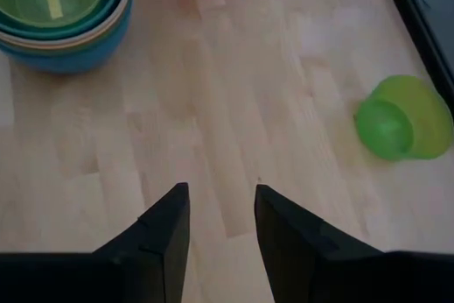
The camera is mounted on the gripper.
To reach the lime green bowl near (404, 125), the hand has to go right.
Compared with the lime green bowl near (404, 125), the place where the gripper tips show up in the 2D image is lower.
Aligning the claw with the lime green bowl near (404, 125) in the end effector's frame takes 30.0 centimetres right and 5.7 centimetres down.
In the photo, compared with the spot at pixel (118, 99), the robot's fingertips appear lower.
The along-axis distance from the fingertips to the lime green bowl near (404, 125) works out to 30.1 centimetres.
